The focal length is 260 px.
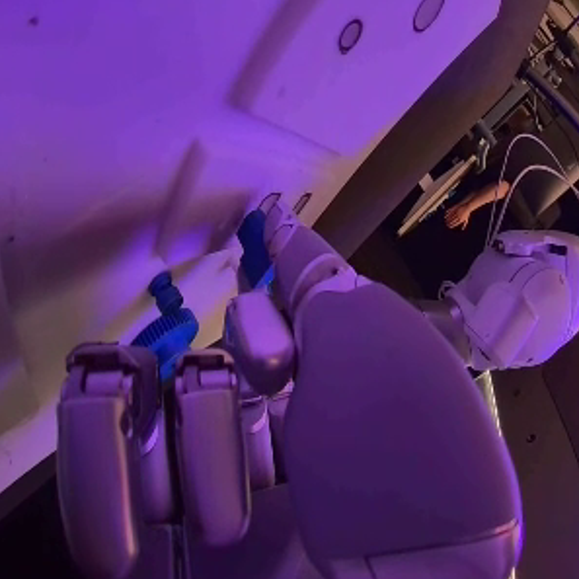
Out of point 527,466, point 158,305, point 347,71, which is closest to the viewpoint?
point 347,71

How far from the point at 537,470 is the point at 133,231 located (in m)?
2.27

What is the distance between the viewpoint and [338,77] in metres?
0.10

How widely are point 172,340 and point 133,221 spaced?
0.09 metres

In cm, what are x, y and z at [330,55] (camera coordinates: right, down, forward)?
(1.4, -7.2, 8.7)

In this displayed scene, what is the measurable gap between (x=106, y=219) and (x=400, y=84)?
16.3 cm

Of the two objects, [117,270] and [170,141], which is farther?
[117,270]

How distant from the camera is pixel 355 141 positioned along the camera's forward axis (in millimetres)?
159

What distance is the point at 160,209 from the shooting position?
0.324ft

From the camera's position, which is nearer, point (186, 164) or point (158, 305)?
point (186, 164)

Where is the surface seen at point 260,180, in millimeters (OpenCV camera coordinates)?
(-15, -43, 127)

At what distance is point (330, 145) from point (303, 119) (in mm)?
37

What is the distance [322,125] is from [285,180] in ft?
0.11

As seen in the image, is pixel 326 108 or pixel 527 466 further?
pixel 527 466

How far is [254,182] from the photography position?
125 mm

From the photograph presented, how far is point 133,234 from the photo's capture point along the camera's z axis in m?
0.10

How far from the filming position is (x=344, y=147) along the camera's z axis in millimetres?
154

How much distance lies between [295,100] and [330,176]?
9.2cm

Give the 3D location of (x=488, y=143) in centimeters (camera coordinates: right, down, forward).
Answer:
(87.6, -56.5, 92.3)

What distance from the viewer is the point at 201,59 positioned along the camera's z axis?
6.6 centimetres

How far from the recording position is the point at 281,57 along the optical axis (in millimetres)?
76

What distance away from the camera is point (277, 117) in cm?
9.7

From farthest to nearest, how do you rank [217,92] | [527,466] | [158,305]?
[527,466]
[158,305]
[217,92]
